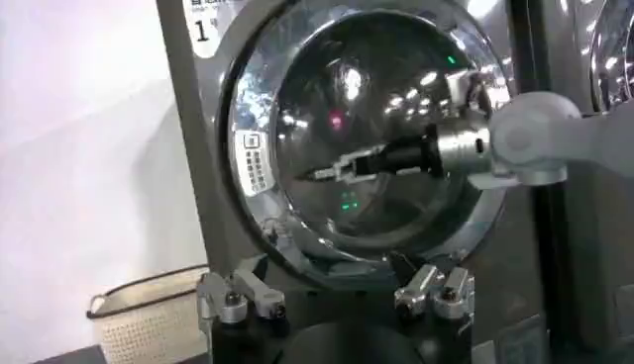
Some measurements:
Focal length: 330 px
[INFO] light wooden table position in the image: light wooden table not visible
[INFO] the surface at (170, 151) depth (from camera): 50.8 inches
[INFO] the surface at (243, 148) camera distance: 21.4 inches
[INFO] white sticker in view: true
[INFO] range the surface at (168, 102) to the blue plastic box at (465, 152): not in this picture
